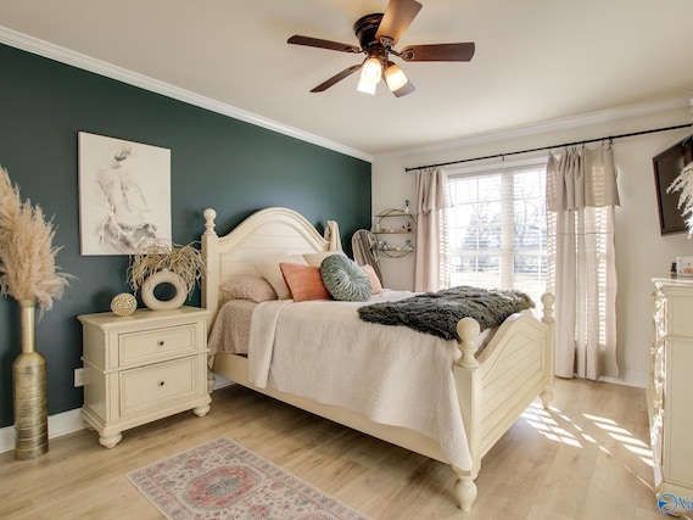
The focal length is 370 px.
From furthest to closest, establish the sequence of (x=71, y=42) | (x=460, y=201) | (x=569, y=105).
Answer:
(x=460, y=201) → (x=569, y=105) → (x=71, y=42)

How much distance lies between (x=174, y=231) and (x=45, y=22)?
4.79 ft

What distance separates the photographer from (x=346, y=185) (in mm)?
4699

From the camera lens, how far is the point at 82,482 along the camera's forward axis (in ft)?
6.16

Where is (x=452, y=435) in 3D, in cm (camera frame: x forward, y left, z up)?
(169, -48, -79)

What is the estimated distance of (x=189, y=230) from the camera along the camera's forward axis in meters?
3.06

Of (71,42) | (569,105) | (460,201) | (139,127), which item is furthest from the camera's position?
(460,201)

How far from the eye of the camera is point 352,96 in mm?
3063

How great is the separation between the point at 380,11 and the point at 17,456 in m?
3.14

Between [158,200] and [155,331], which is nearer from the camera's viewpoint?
[155,331]

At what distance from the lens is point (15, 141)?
221 centimetres

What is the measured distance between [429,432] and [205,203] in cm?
250

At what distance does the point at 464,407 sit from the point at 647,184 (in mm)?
2955

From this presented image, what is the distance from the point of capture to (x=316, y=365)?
2293mm

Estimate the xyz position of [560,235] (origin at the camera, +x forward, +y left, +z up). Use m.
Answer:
(3.59, -2.06, 0.23)

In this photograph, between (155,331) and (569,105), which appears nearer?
(155,331)

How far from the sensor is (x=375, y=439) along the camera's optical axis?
2.39 metres

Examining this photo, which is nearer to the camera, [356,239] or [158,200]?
[158,200]

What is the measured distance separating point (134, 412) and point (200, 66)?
91.8 inches

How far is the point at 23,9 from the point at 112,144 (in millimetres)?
822

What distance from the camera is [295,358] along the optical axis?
2.41 m

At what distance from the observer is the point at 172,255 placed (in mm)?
2688

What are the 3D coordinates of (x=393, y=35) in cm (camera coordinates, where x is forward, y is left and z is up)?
(183, -23, 110)
